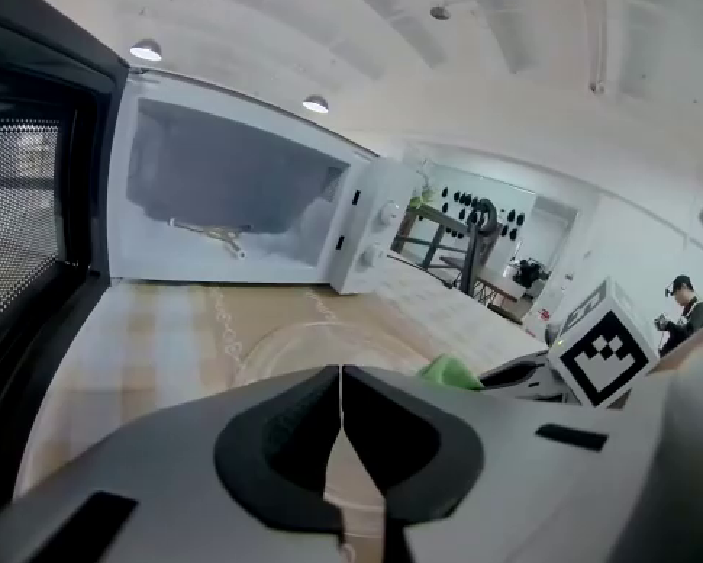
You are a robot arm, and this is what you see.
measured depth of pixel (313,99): 3.19 m.
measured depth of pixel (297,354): 0.25 m.
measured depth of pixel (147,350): 0.16 m.
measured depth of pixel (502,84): 2.15 m.
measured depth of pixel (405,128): 3.38 m.
